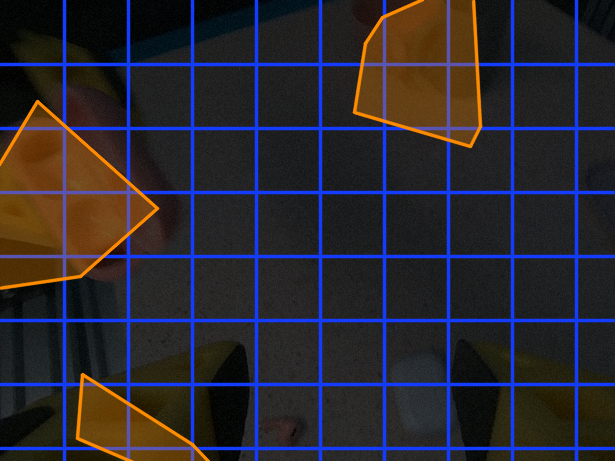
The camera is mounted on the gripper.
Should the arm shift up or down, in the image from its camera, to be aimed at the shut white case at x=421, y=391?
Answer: Down, in the camera frame.
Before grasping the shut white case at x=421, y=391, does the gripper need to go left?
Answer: no
